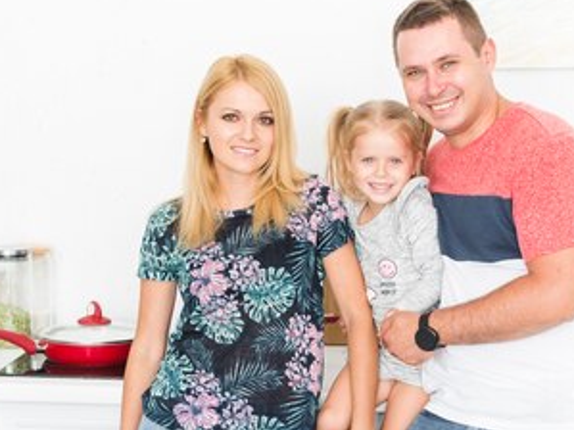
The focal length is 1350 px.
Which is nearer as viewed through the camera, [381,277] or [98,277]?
[381,277]

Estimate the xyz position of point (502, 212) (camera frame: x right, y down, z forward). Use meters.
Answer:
(0.35, 0.00, 2.20)

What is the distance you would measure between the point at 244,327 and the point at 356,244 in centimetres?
28

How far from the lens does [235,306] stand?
229 cm

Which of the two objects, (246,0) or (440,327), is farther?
(246,0)

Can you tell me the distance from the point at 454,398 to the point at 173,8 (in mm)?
1233

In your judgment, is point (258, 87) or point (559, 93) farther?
point (559, 93)

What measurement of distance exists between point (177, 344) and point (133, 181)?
2.74 feet

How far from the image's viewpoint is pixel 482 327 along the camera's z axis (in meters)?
2.18

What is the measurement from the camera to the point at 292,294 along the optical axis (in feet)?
7.51

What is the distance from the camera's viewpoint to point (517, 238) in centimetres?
219

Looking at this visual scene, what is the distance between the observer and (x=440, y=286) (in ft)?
7.76

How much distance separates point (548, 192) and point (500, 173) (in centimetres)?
10

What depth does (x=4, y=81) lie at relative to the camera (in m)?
3.12

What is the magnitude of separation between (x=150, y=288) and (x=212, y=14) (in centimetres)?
89

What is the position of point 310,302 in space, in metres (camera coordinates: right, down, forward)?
(0.04, 0.15, 2.31)

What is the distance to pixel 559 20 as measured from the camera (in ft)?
9.63

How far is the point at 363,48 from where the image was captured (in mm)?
3002

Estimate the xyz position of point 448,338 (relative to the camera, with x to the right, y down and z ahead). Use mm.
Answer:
(267, 205, 2233)

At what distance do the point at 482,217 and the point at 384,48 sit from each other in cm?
86

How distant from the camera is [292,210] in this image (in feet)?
7.54
